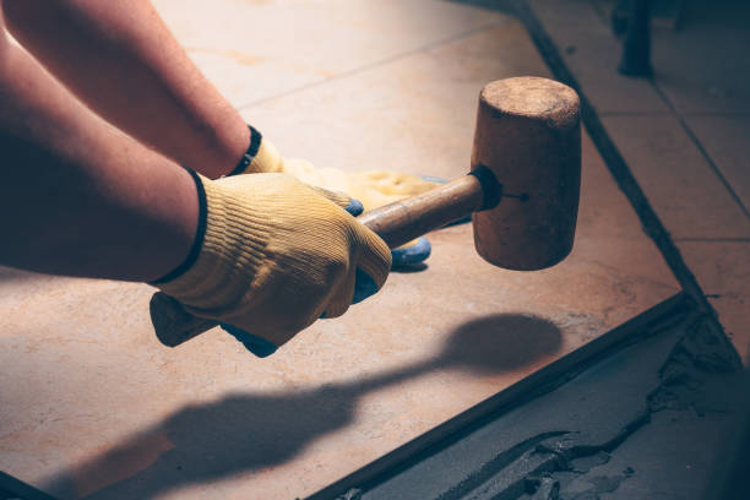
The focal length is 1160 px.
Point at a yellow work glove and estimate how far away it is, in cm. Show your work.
Location: (276, 255)
Opposite edges: (156, 282), (386, 248)
Size in the image = sqrt((386 - 156)^2 + (282 - 248)^2) = 232 px
Actual size ≈ 14.8 cm
Depth = focal length * actual size / size in the image = 1160 * 14.8 / 232 = 74.0 cm
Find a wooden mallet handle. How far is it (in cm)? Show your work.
Location: (378, 221)
Opposite edges: (155, 329), (495, 181)
Size in the image = sqrt((495 - 155)^2 + (329 - 181)^2) = 371 px
Actual size ≈ 26.7 cm
Depth = focal length * actual size / size in the image = 1160 * 26.7 / 371 = 83.5 cm
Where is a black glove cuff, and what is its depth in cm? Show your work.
Location: (197, 233)
Opposite edges: (178, 276), (200, 178)
Size in the image = sqrt((200 - 178)^2 + (276 - 178)^2) = 100 px
Actual size ≈ 6.1 cm
Depth = focal length * actual size / size in the image = 1160 * 6.1 / 100 = 70.8 cm
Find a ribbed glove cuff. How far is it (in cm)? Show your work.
Location: (221, 254)
Opposite edges: (200, 313), (240, 199)
Size in the image = sqrt((240 - 200)^2 + (313 - 199)^2) = 121 px
Actual size ≈ 7.5 cm
Depth = focal length * actual size / size in the image = 1160 * 7.5 / 121 = 71.9 cm
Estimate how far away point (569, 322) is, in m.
0.91
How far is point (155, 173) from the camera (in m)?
0.69
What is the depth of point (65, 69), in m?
0.88
